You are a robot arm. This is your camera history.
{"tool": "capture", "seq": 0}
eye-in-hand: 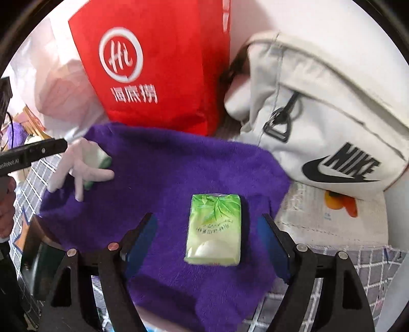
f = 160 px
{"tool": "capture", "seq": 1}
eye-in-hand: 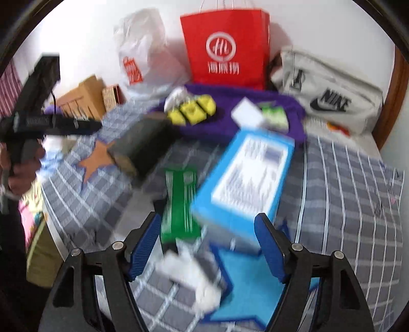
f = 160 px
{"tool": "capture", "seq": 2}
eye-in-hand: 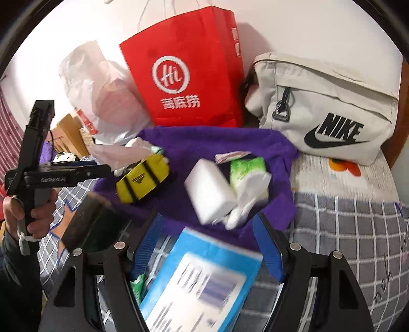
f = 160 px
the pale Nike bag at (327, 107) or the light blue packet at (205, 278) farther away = the pale Nike bag
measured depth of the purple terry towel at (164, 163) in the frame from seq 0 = 22.3 centimetres
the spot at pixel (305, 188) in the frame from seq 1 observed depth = 21.9 centimetres
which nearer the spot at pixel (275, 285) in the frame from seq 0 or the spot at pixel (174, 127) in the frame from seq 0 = the spot at pixel (275, 285) in the frame from seq 0
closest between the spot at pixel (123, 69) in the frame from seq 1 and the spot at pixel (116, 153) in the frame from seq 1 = the spot at pixel (116, 153) in the frame from seq 1
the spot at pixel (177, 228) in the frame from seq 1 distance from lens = 20.1 centimetres
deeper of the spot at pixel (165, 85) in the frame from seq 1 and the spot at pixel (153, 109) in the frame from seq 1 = the spot at pixel (165, 85) in the frame from seq 1
